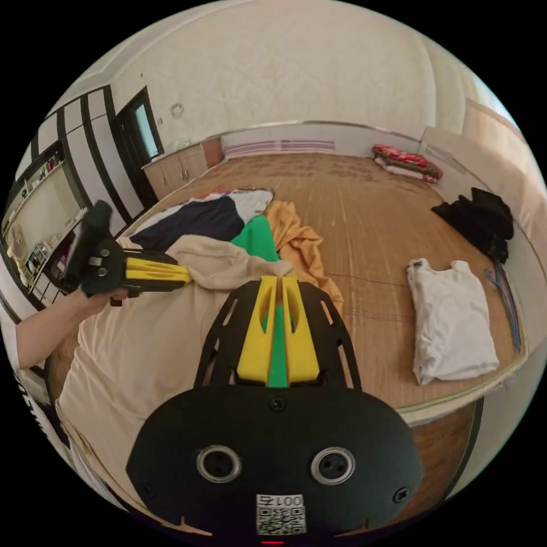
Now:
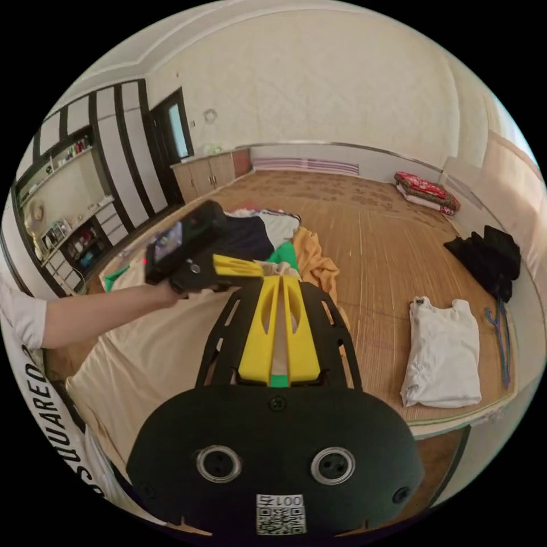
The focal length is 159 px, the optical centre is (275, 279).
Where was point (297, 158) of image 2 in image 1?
[270, 141]
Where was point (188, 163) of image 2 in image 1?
[158, 161]
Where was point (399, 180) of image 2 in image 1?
[377, 152]
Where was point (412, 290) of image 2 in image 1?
[407, 255]
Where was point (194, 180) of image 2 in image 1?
[166, 178]
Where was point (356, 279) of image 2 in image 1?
[343, 248]
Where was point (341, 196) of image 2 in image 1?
[318, 171]
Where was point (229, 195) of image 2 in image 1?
[201, 185]
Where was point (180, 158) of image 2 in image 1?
[151, 158]
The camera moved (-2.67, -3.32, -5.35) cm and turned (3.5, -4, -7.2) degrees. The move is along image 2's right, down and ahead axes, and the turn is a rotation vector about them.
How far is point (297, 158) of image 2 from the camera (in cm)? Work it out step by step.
Match in image 1: (270, 141)
Lens distortion: too large to triangulate
Depth by eye ≈ 146.6 cm
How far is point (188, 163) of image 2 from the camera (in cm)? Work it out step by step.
Match in image 1: (158, 161)
Lens distortion: too large to triangulate
Depth by eye ≈ 155.2 cm
